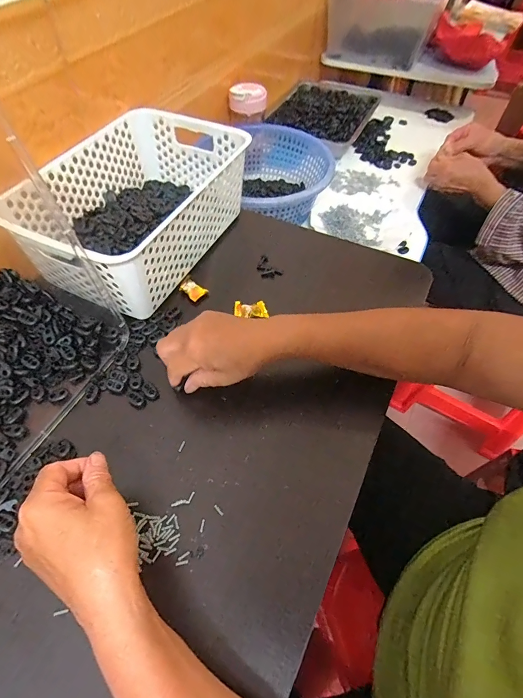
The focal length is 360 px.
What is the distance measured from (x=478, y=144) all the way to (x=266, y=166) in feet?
1.41

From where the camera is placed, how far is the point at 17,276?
40.8 cm

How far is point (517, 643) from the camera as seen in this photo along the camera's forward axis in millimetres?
202

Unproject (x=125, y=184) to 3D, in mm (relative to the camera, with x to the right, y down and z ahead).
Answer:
(-220, -262, 587)

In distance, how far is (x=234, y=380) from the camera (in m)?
0.35

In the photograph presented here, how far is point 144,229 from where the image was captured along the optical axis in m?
0.48

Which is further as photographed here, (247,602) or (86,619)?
(247,602)

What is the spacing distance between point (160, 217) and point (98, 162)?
12.7 cm

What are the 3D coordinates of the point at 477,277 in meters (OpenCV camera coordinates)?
(0.461, -0.150, 0.801)

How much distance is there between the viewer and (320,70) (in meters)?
1.18

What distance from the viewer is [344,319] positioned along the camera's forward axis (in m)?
0.37

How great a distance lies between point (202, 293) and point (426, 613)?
1.409 feet

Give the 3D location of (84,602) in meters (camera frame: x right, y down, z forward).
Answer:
(-0.106, 0.152, 0.202)

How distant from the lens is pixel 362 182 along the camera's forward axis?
0.84m

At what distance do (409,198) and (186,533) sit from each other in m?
0.80

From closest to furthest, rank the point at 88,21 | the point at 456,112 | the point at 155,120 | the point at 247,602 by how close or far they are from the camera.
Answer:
the point at 247,602, the point at 88,21, the point at 155,120, the point at 456,112

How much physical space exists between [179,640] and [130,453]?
0.565ft

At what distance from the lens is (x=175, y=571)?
0.29 metres

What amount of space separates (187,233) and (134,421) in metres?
0.24

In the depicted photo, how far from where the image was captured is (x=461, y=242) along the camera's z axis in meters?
0.85

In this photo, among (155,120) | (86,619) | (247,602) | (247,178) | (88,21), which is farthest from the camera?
(247,178)

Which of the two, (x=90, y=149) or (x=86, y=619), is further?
(x=90, y=149)
